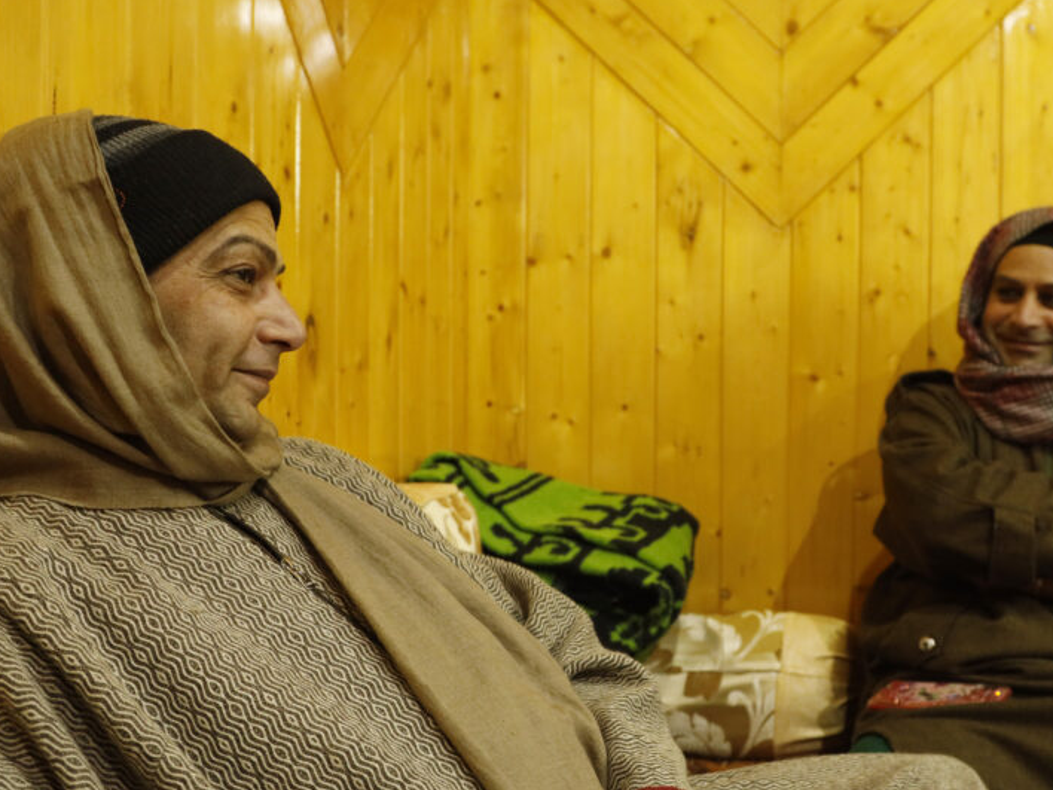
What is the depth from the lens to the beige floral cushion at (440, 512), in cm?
212.7
